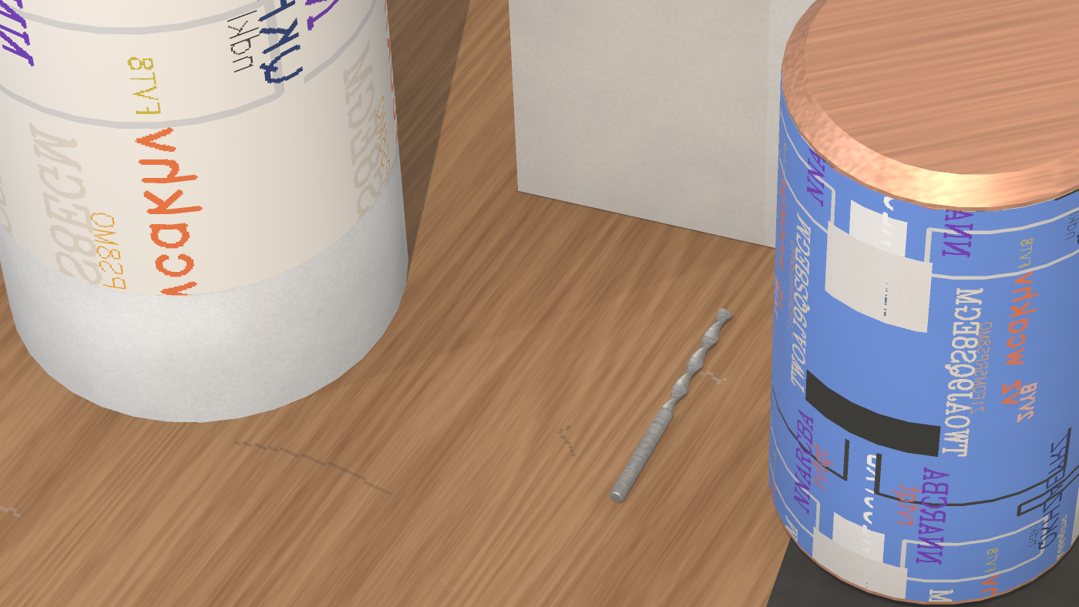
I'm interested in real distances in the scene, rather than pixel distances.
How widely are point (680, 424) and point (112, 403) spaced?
12.0 centimetres

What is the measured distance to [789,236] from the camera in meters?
0.631

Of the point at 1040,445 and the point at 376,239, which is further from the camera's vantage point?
the point at 376,239

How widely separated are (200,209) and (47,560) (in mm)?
82

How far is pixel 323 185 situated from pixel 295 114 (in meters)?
0.024

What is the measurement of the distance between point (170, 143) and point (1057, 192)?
175 millimetres

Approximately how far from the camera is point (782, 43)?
70.3 centimetres

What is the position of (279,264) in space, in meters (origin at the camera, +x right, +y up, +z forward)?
(-0.053, 0.008, 0.693)

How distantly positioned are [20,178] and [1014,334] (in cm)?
20.3

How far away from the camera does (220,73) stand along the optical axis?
649 millimetres

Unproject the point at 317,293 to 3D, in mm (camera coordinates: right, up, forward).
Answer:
(-46, 2, 706)

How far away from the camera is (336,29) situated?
66.3 centimetres

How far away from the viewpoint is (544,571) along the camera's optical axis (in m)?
0.692

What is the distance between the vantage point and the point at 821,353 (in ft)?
2.096

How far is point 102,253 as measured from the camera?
26.98 inches

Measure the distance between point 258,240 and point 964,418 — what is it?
0.149 metres

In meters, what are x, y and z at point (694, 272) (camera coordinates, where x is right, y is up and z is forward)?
(0.034, 0.007, 0.746)

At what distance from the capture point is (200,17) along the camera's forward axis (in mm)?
637

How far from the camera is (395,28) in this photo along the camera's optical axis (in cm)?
80.1

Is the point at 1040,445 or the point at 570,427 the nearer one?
the point at 1040,445
